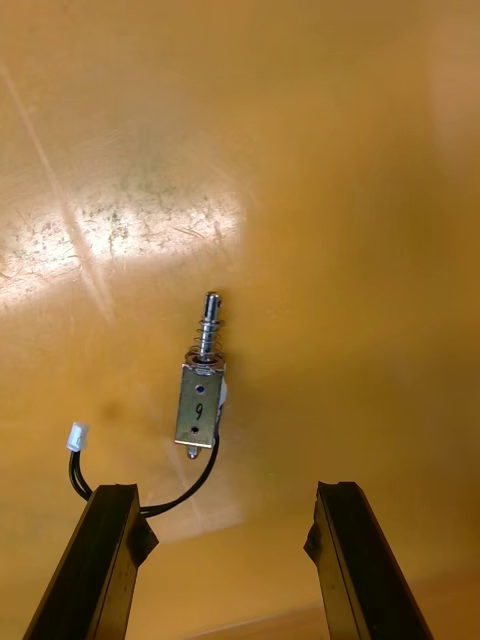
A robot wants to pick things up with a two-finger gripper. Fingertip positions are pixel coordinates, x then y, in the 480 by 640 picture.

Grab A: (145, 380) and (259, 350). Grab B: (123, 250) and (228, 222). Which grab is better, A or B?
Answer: A

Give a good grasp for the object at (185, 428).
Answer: [[152, 358], [256, 371]]

